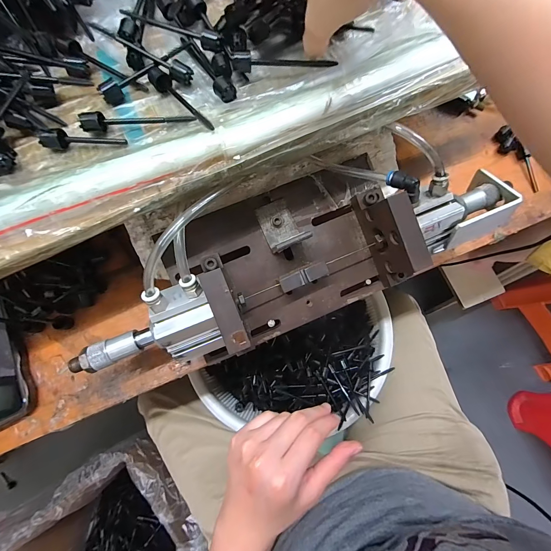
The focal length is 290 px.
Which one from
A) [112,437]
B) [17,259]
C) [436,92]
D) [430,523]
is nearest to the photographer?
[17,259]

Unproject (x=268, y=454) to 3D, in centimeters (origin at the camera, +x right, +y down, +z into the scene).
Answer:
(-0.6, 14.2, 23.5)

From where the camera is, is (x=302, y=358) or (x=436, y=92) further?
(x=302, y=358)

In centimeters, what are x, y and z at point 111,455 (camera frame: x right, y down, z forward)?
(-29.5, 32.4, 52.9)

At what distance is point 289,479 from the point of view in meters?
0.222

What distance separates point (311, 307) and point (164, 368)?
0.577ft

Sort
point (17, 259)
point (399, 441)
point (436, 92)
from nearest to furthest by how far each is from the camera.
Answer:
point (17, 259), point (436, 92), point (399, 441)

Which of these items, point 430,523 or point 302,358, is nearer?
point 430,523

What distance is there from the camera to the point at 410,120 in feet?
1.346

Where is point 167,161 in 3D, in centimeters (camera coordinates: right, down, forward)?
(-7.7, -8.2, 21.1)

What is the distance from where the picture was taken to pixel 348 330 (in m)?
0.526

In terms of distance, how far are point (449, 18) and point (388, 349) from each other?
442 millimetres

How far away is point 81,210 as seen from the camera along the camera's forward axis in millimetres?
212

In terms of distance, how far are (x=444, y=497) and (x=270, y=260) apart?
0.336 m

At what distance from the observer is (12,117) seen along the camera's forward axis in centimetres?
22.5

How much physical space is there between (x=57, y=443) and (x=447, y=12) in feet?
4.510

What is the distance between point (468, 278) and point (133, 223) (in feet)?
3.082

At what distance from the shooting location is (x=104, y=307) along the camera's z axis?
34.3cm

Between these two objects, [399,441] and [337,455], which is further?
[399,441]

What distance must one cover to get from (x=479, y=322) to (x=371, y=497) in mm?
1006

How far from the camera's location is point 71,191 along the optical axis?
207 millimetres

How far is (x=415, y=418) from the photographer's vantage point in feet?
1.441

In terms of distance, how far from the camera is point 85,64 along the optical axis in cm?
24.6
